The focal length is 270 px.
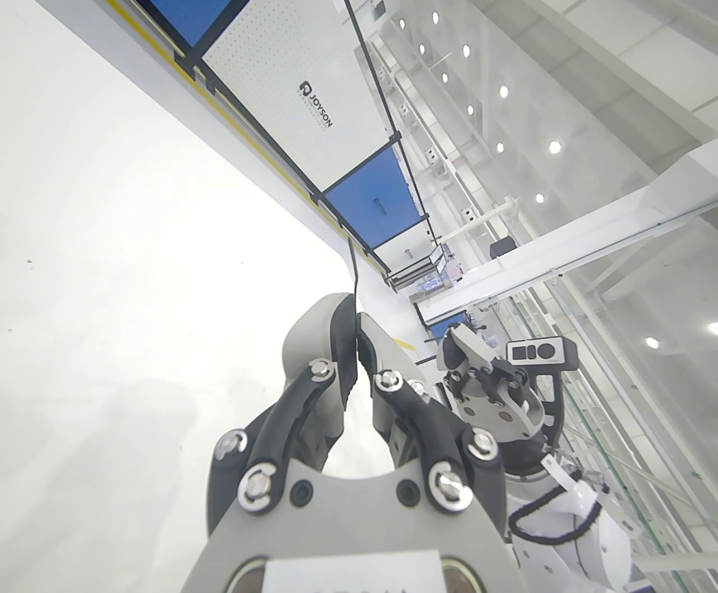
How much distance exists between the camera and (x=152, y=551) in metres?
0.15

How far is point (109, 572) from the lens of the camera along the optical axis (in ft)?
0.43

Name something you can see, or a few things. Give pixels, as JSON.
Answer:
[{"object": "zip tie", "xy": [356, 279]}]

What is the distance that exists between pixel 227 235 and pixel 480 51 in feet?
23.08

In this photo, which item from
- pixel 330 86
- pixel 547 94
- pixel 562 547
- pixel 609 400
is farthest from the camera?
pixel 609 400

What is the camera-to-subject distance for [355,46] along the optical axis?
1.70 metres

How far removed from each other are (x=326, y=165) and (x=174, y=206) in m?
2.44

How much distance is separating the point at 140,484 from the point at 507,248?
16.351ft

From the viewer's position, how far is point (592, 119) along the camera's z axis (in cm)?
347.9

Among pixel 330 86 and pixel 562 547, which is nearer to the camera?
pixel 562 547

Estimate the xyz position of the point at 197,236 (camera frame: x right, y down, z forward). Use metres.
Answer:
(-0.192, -0.093, 0.302)

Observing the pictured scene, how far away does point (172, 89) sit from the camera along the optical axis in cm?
136.2

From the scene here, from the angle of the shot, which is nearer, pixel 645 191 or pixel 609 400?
pixel 645 191

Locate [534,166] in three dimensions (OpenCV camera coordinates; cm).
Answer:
(331.5, -276.2, 468.8)

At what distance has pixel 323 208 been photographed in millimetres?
2840

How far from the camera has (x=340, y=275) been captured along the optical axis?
0.69 metres

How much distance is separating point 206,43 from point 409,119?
5.44 m

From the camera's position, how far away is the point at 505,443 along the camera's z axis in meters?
0.24
